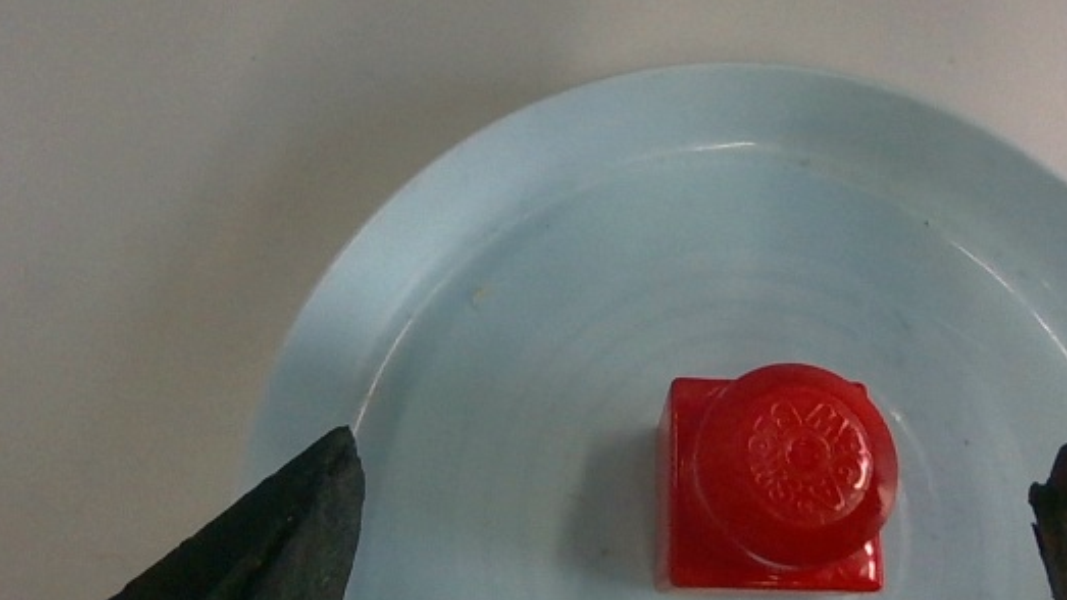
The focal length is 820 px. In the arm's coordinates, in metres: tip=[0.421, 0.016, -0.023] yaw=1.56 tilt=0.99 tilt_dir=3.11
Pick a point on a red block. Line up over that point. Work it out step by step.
Red block: at (778, 478)
Spot straight below the gripper: (692, 470)
Gap right in the picture ≈ 0.011 m
Gap up in the picture ≈ -0.001 m
Picture right, in the arm's axes = (cos(yaw), sin(yaw)) = (cos(1.56), sin(1.56)) = (0.011, 1.000)
Picture up, in the arm's axes = (-sin(yaw), cos(yaw)) = (-1.000, 0.011)
Move = gap right × picture right + gap up × picture up = 0.011 × (0.011, 1.000) + (-0.001) × (-1.000, 0.011) = (0.001, 0.011) m
New position = tip + move = (0.421, 0.016) + (0.001, 0.011) = (0.422, 0.027) m
Distance to move = √(0.001² + 0.011²) = 0.011 m
Already lined up (within 0.02 m)? 0.011 < 0.02, so yes
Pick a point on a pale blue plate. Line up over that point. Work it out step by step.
Pale blue plate: at (474, 298)
Spot straight below the gripper: (692, 470)
Gap right in the picture ≈ -0.039 m
Gap up in the picture ≈ 0.045 m
Picture right, in the arm's axes = (cos(yaw), sin(yaw)) = (cos(1.56), sin(1.56)) = (0.011, 1.000)
Picture up, in the arm's axes = (-sin(yaw), cos(yaw)) = (-1.000, 0.011)
Move = gap right × picture right + gap up × picture up = -0.039 × (0.011, 1.000) + 0.045 × (-1.000, 0.011) = (-0.045, -0.039) m
New position = tip + move = (0.421, 0.016) + (-0.045, -0.039) = (0.376, -0.023) m
Distance to move = √((-0.045)² + (-0.039)²) = 0.060 m
Already lined up (within 0.02 m)? 0.060 ≥ 0.02, so no
